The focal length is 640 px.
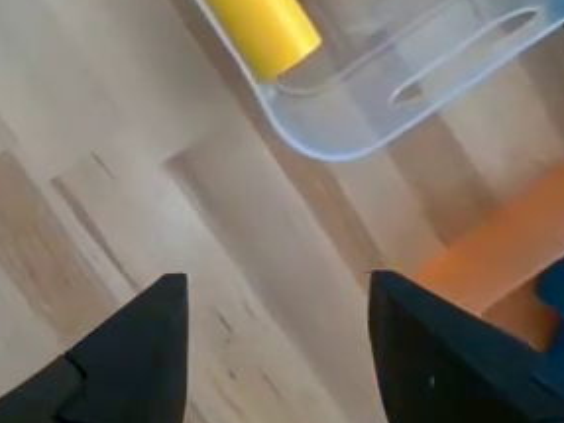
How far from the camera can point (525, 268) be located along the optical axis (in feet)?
0.84

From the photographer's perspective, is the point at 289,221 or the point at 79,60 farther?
the point at 289,221

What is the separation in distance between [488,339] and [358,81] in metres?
0.22

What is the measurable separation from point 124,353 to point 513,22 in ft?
0.88

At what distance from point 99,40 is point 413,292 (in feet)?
0.70

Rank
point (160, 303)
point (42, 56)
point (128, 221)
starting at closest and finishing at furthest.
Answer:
point (160, 303), point (42, 56), point (128, 221)

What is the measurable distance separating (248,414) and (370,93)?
0.17 m

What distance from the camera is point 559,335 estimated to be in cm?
33.6

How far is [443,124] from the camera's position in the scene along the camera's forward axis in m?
0.30

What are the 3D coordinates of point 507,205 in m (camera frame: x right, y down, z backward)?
(0.108, -0.003, -0.318)

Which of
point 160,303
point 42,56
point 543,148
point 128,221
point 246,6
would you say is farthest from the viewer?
point 543,148

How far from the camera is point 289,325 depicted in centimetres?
31.9

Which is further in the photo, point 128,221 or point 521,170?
point 521,170

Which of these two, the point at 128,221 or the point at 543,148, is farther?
the point at 543,148

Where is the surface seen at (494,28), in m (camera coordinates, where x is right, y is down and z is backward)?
(0.095, -0.082, -0.292)

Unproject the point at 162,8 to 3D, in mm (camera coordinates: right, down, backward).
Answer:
(-52, -87, -268)

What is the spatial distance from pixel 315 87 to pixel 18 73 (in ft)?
0.43

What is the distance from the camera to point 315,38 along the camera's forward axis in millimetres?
256

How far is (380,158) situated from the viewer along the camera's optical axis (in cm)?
30.2

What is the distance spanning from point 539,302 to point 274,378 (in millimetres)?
139

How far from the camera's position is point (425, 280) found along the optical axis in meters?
0.31

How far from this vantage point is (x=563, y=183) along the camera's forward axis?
0.994 feet

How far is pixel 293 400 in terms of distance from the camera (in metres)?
0.33
